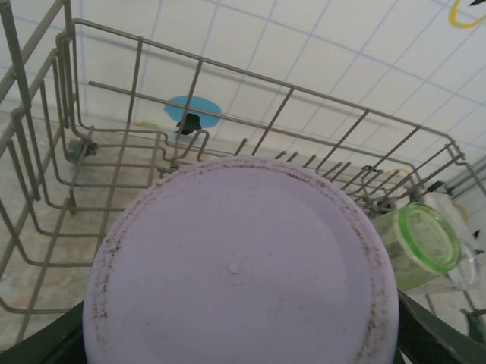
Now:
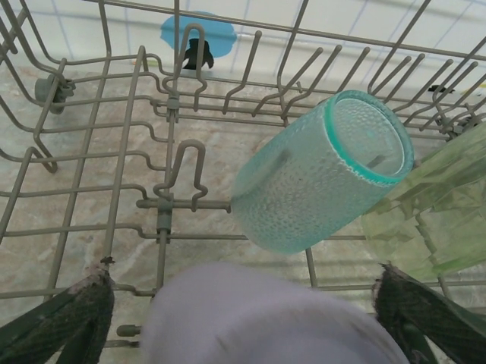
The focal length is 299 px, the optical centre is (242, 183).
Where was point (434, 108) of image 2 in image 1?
[364, 185]
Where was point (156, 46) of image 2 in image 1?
[158, 115]
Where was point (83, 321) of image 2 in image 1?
on the gripper
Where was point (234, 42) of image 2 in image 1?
[220, 119]
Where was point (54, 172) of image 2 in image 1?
[73, 215]
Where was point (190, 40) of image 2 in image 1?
[186, 114]
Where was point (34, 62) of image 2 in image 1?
[73, 130]
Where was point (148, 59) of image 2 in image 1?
[149, 123]
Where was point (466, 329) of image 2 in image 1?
on the gripper
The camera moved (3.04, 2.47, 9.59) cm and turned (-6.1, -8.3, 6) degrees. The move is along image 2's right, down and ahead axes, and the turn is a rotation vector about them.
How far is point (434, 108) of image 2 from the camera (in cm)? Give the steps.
In image 1: (364, 185)
Lens distortion: small
Without the rotation = (364, 185) rotated by (6.1, 8.3, -6) degrees = (417, 136)
Shift in y = 136 - 108 = 28 px
Pixels from centre = 136 - 183 = -47 px
Depth = (focal length * move down - pixels from centre * move ahead) / shift = (299 * 2.47 - (-47) * 9.59) / 28 = (738.53 - (-450.73)) / 28 = 1189.26 / 28 = 42.5 cm
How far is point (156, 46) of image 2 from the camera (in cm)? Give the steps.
In image 1: (158, 115)
Lens distortion: small
Without the rotation = (158, 115) rotated by (6.1, 8.3, -6) degrees = (193, 90)
Shift in y = 90 - 46 = 44 px
Pixels from centre = 90 - 183 = -93 px
Depth = (focal length * move down - pixels from centre * move ahead) / shift = (299 * 2.47 - (-93) * 9.59) / 44 = (738.53 - (-891.87)) / 44 = 1630.4 / 44 = 37.1 cm
